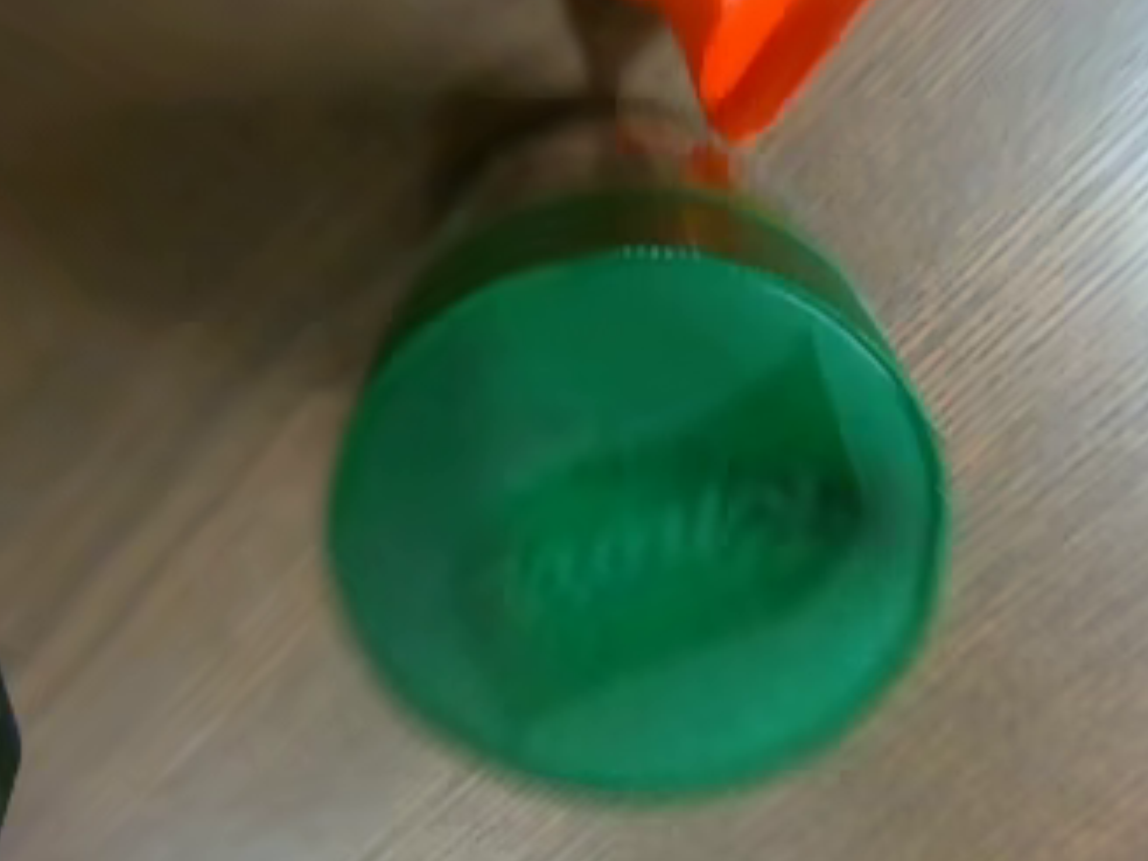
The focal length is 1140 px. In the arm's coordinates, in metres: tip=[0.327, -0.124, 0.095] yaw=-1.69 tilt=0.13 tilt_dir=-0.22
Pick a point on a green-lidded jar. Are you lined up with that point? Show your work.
Green-lidded jar: at (635, 512)
Where the gripper would land: (602, 543)
Offset right in the image ≈ 0.004 m
Offset up in the image ≈ 0.003 m
Image right, in the arm's axes = (cos(yaw), sin(yaw)) = (cos(-1.69), sin(-1.69)) = (-0.119, -0.993)
Image up, in the arm's axes = (-sin(yaw), cos(yaw)) = (0.993, -0.119)
Move = offset right × image right + offset up × image up = 0.004 × (-0.119, -0.993) + 0.003 × (0.993, -0.119) = (0.003, -0.004) m
New position = tip + move = (0.327, -0.124) + (0.003, -0.004) = (0.330, -0.128) m
Length of the move = √(0.003² + (-0.004)²) = 0.005 m
Lined up (within 0.02 m)? 0.005 < 0.02, so yes
